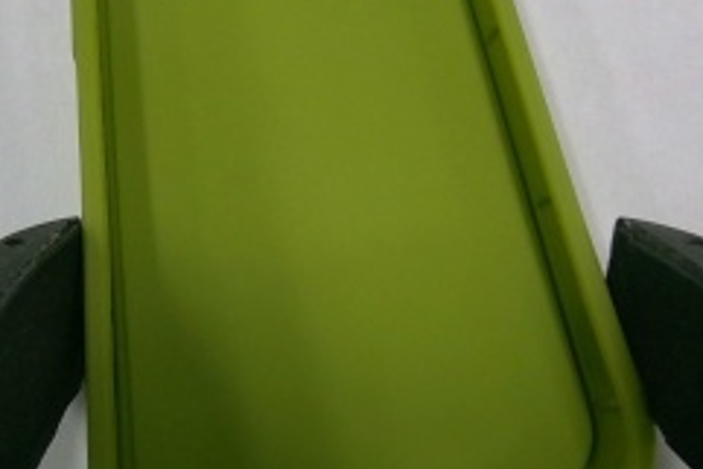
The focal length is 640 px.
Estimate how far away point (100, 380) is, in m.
0.081
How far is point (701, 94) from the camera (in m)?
0.115
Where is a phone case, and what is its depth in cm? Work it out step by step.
Location: (331, 228)
Edges: (85, 223), (578, 205)
Size in the image = sqrt((578 - 85)^2 + (223 - 205)^2) = 493 px
True size ≈ 7.0 cm
Distance = focal length * true size / size in the image = 640 * 7.0 / 493 = 9.1 cm
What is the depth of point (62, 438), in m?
0.084
